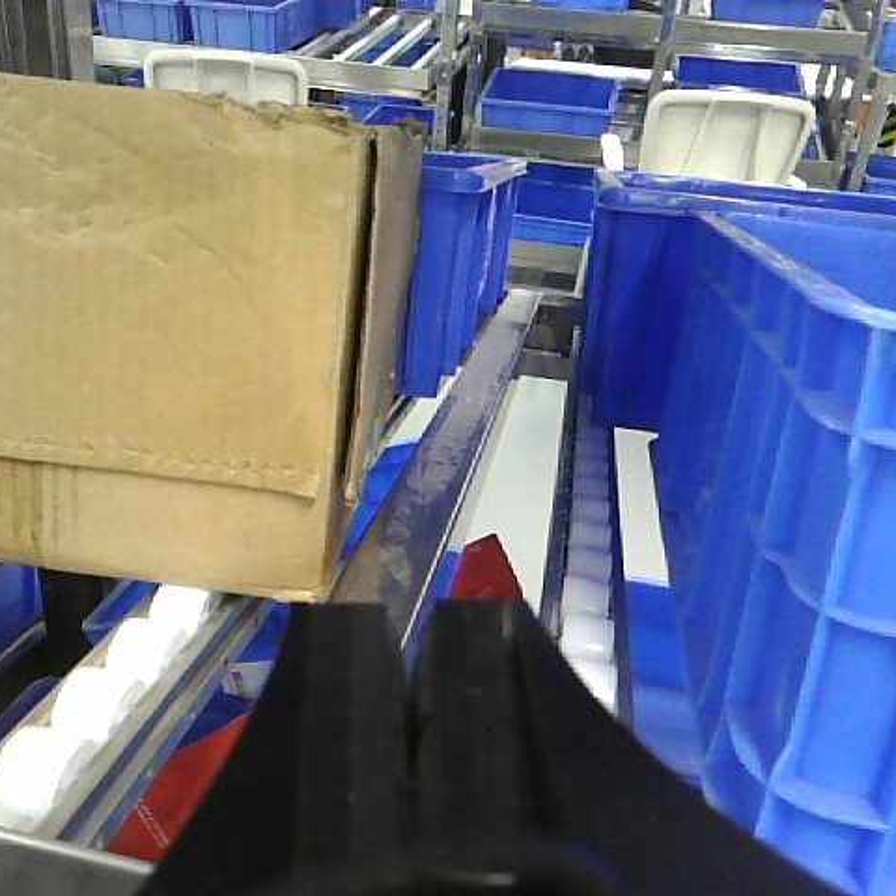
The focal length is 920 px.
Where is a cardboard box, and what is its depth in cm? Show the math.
Position in the image: (105, 312)
Endpoints: (64, 567), (119, 89)
Apparent span = sqrt((119 - 64)^2 + (567 - 89)^2) = 481 px
Actual span ≈ 19.5 cm
Depth = focal length * actual span / apparent span = 920 * 19.5 / 481 = 37.3 cm
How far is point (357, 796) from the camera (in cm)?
7.7
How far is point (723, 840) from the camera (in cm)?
6.9
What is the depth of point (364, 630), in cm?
10.5
